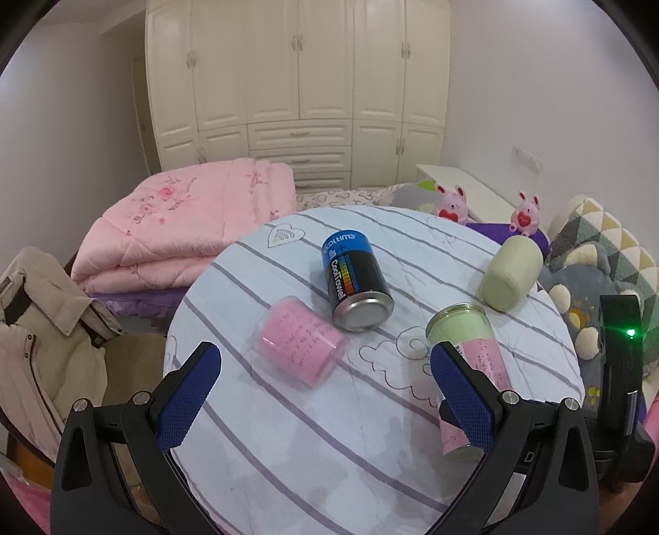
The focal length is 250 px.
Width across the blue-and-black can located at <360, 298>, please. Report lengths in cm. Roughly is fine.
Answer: roughly 6 centimetres
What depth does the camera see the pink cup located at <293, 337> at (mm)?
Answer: roughly 203 millimetres
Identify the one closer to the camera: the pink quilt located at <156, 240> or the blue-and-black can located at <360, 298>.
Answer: the blue-and-black can
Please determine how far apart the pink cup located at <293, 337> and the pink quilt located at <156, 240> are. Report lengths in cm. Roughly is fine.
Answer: roughly 73 centimetres
